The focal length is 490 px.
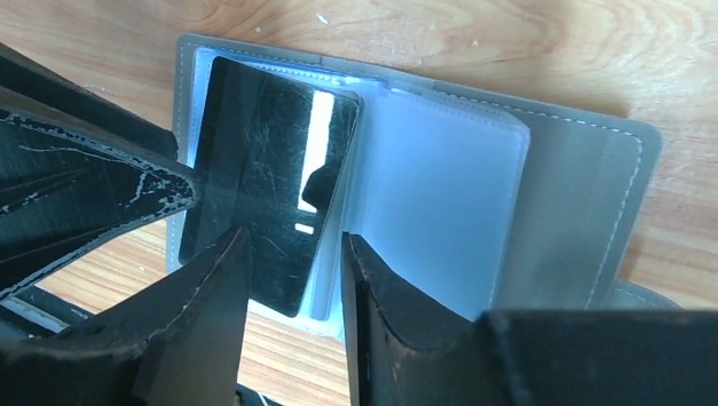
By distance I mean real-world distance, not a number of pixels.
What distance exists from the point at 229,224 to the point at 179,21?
0.081 metres

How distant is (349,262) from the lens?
4.57 inches

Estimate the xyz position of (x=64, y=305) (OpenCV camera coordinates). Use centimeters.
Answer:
(-16.1, 5.6, 25.6)

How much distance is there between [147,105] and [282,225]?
0.081 meters

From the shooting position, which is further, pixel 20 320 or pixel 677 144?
pixel 20 320

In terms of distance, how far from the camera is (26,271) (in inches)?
5.04

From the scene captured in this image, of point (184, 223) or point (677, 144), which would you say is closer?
point (677, 144)

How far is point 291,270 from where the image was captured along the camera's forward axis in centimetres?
17.8

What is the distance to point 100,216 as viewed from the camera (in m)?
0.139

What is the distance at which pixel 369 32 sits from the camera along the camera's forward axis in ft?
0.518

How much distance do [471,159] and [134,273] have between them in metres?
0.167

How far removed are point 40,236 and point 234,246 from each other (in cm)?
5.8

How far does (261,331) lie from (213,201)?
63 millimetres

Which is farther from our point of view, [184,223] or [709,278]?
[184,223]

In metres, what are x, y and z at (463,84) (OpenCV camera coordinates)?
(0.032, -0.037, 0.153)

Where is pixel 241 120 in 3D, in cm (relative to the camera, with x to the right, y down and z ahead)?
(-4.1, -2.8, 16.6)

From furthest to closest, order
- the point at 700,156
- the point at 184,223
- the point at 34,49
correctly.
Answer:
the point at 34,49 → the point at 184,223 → the point at 700,156

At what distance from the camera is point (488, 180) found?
0.144m

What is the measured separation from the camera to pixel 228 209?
178mm

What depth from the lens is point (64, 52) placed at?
0.203 m

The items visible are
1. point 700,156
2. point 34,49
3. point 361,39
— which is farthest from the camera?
point 34,49

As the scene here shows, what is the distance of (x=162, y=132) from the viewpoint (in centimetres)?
16.9

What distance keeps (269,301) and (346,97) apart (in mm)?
83
